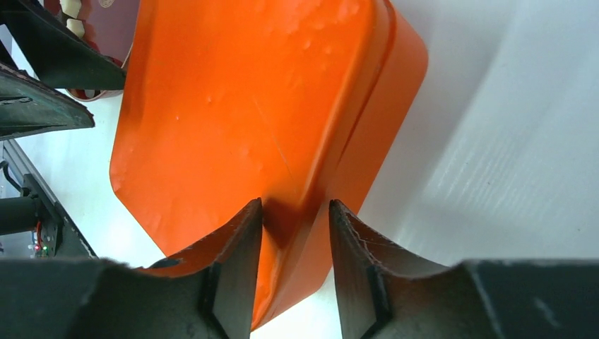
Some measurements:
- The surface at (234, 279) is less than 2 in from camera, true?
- no
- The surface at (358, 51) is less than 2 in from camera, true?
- no
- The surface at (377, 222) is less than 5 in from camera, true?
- no
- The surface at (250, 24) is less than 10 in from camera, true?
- yes
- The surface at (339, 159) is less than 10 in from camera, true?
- yes
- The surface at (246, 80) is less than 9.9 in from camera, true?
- yes
